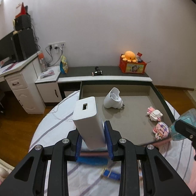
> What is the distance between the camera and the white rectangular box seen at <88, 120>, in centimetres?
around 8.0 centimetres
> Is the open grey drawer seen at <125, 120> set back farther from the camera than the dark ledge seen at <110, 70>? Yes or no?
no
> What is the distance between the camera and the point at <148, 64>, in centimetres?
around 128.2 centimetres
